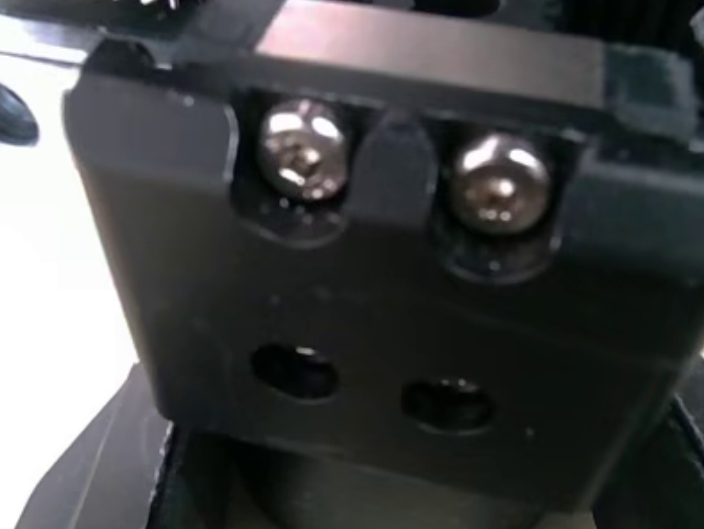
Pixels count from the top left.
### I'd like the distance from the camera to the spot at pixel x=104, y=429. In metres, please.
0.067 metres

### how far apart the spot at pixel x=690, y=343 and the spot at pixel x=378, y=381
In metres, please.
0.020 metres

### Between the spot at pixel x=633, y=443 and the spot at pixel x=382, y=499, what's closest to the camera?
The spot at pixel x=633, y=443

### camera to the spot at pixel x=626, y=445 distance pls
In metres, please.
0.049 metres

